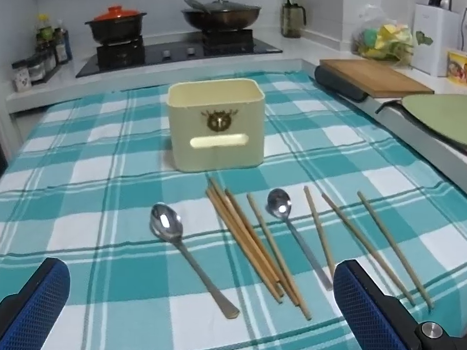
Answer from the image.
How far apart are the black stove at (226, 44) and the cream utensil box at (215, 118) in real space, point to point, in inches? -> ~31.7in
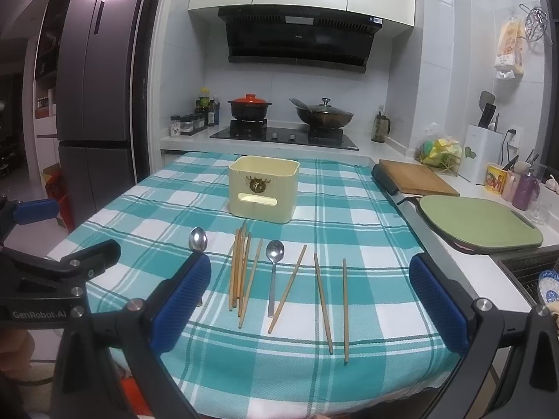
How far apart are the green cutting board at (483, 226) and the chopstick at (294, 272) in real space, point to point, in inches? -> ~18.4in
